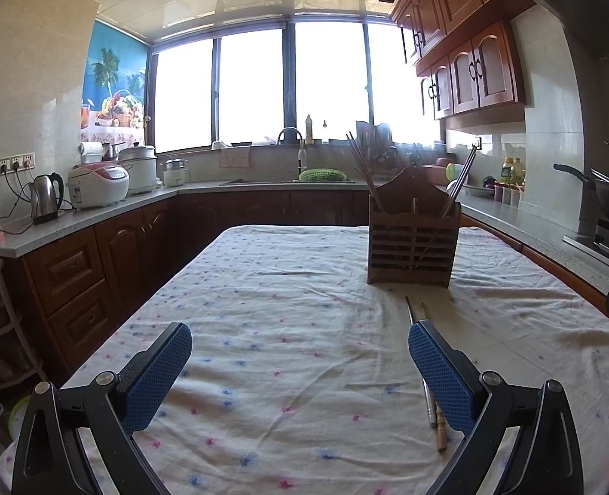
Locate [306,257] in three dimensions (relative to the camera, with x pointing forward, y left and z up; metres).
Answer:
(0.523, -0.004, -0.020)

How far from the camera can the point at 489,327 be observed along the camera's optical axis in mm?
274

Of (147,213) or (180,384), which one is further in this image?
(147,213)

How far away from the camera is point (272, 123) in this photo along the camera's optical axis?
202.6 centimetres

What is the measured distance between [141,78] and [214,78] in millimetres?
722

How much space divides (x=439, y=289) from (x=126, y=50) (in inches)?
103.48

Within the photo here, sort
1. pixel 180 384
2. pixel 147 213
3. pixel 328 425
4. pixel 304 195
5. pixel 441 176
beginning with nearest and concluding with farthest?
pixel 328 425, pixel 180 384, pixel 147 213, pixel 304 195, pixel 441 176

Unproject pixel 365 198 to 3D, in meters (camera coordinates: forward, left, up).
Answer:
(1.439, -0.343, 0.270)

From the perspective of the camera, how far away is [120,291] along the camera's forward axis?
0.978 meters

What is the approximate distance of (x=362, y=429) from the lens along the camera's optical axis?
167 mm

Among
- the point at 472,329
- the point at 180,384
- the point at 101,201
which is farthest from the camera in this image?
the point at 101,201

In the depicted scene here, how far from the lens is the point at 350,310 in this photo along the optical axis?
33.8 centimetres

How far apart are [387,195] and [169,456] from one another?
1.466 feet

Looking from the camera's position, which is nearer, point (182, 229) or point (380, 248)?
point (380, 248)

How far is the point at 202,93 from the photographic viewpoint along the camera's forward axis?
6.369ft

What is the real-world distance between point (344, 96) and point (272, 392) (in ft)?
7.266

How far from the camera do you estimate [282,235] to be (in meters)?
0.662

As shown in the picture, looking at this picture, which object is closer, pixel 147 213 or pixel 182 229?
pixel 147 213

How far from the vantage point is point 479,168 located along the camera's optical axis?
146.5cm

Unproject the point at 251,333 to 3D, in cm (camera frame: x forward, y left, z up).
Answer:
(29.3, 6.1, -9.9)

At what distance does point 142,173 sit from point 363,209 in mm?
1346

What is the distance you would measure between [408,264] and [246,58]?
2.313m

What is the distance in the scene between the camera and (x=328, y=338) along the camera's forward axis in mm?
284
